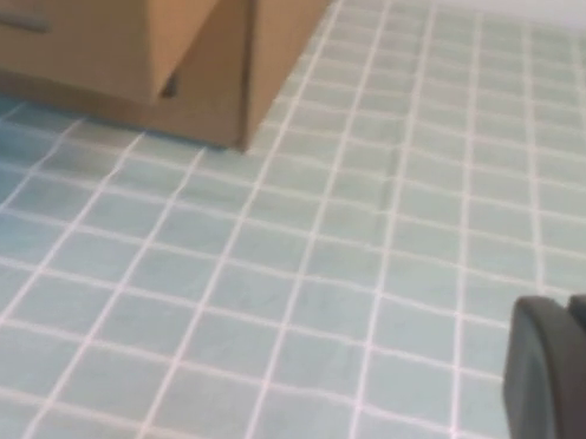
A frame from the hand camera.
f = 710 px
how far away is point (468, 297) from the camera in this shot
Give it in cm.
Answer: 42.1
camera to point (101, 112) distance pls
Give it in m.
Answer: 0.520
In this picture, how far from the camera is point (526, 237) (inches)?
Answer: 18.5
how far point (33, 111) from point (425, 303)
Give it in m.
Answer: 0.317
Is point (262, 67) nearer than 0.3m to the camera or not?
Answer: Nope.
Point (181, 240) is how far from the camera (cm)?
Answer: 43.4
